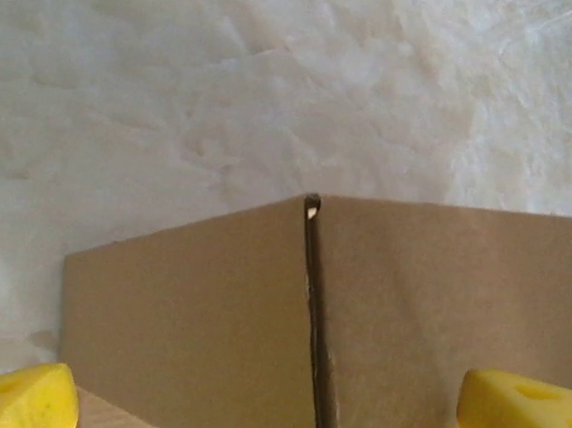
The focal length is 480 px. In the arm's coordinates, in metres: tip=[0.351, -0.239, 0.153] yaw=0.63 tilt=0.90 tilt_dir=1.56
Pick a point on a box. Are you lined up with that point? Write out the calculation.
Box: pixel (299, 337)
Where the gripper would land if lowered straight down: (267, 391)
Error right in the picture ≈ -0.002 m
Error up in the picture ≈ 0.010 m
Picture right, in the arm's axes = (cos(yaw), sin(yaw)) = (cos(0.63), sin(0.63)) = (0.808, 0.589)
Picture up, in the arm's axes = (-sin(yaw), cos(yaw)) = (-0.589, 0.808)
Move = error right · picture right + error up · picture up = -0.002 · (0.808, 0.589) + 0.010 · (-0.589, 0.808) = (-0.008, 0.007) m
Goal = tip + move = (0.351, -0.239) + (-0.008, 0.007) = (0.343, -0.232) m
Distance to move = √((-0.008)² + 0.007²) = 0.011 m
Lined up (within 0.02 m)? 0.011 < 0.02, so yes
